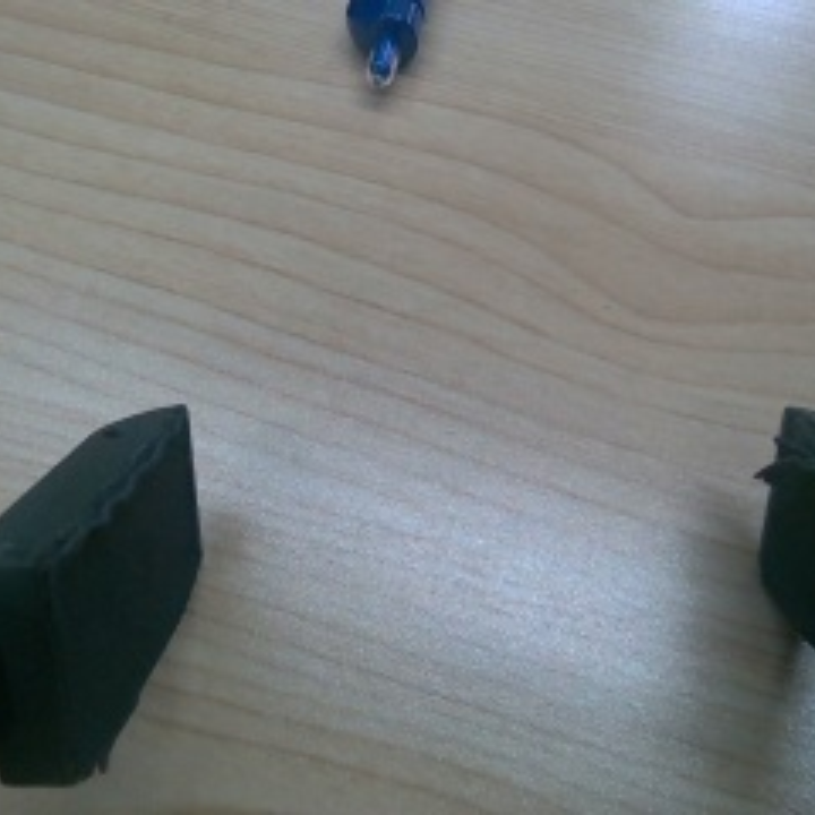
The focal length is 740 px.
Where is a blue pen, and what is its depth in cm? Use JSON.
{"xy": [375, 42], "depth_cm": 15.0}
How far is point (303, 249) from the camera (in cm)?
13.0
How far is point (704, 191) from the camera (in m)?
0.136
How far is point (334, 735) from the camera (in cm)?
9.4
